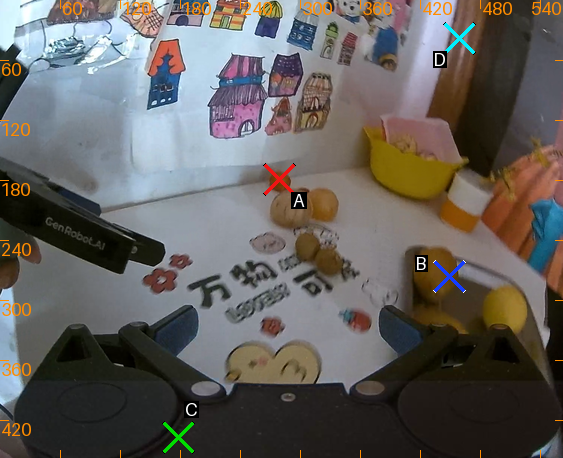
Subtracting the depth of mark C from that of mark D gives 38.8 cm.
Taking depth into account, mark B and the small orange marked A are 26.8 cm apart.
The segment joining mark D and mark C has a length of 73.9 cm.
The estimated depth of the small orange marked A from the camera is 41.3 cm.
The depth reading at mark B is 25.8 cm.
